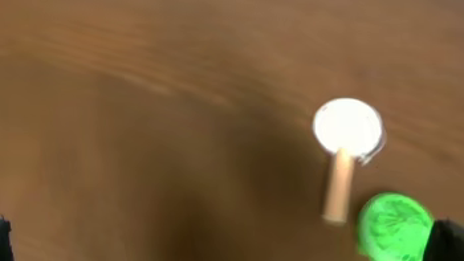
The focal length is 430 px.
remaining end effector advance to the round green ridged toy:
15.7 centimeters
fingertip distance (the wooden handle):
24.0 centimeters
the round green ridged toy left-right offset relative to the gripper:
12.9 centimeters to the right
